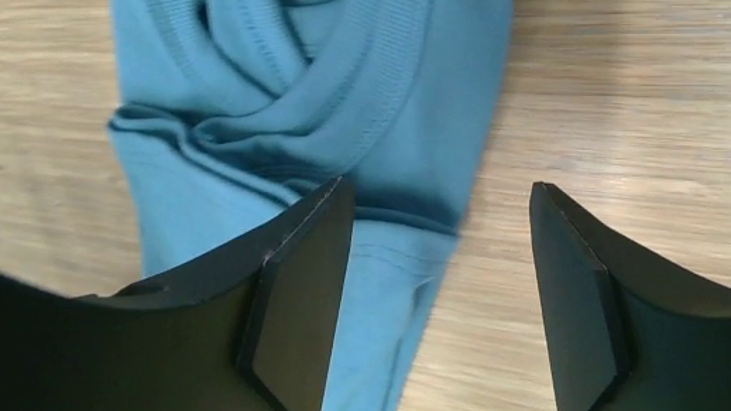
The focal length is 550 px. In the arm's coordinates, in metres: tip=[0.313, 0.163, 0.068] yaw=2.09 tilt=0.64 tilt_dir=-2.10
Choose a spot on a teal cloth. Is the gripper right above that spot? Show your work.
Teal cloth: at (263, 92)
Going straight down, the gripper lands at: (490, 134)
Error right in the image ≈ -0.088 m
Error up in the image ≈ 0.009 m
Image right, in the arm's axes = (cos(yaw), sin(yaw)) = (cos(2.09), sin(2.09)) = (-0.496, 0.868)
Image up, in the arm's axes = (-sin(yaw), cos(yaw)) = (-0.868, -0.496)
Move = error right × image right + error up × image up = -0.088 × (-0.496, 0.868) + 0.009 × (-0.868, -0.496) = (0.036, -0.081) m
New position = tip + move = (0.313, 0.163) + (0.036, -0.081) = (0.349, 0.082) m
Distance to move = √(0.036² + (-0.081)²) = 0.089 m
Lined up (within 0.02 m)? 0.089 ≥ 0.02, so no
